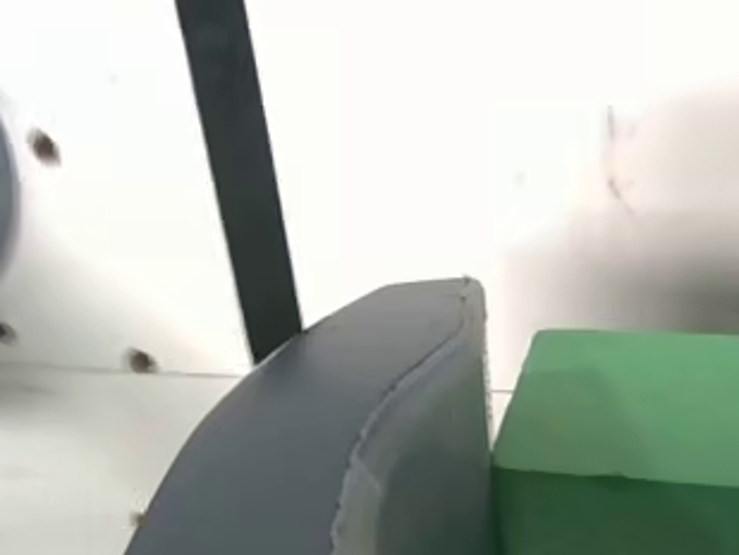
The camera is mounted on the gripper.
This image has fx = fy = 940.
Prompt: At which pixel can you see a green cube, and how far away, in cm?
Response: (644,489), 11.4 cm

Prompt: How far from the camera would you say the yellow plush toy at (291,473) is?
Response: no yellow plush toy visible

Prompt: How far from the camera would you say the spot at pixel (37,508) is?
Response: 35.2 cm

